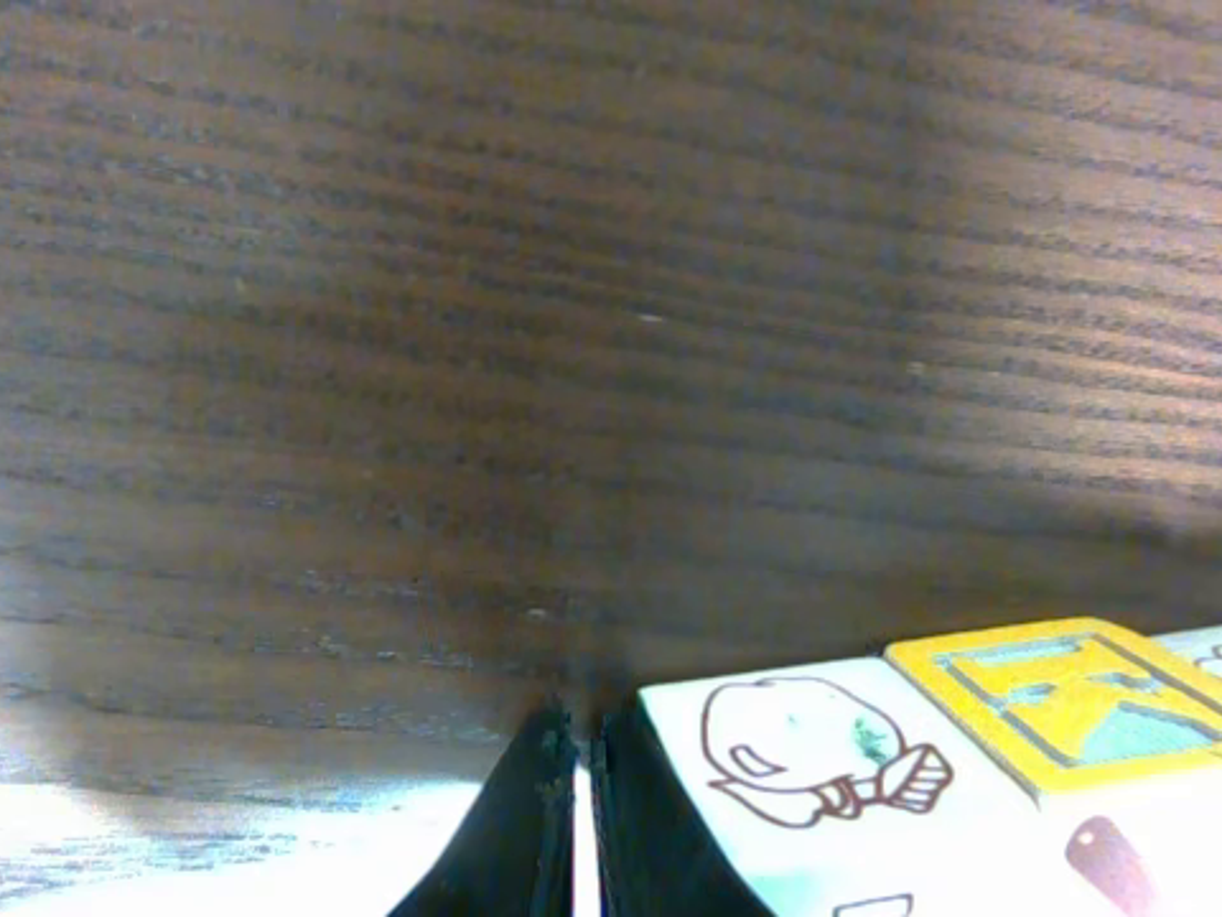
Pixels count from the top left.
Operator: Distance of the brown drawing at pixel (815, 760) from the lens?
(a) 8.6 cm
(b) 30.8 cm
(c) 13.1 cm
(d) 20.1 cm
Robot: a
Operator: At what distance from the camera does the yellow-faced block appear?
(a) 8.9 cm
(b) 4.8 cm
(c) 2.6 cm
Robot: a
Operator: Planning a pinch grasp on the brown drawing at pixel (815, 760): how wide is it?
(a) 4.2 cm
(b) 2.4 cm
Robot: b
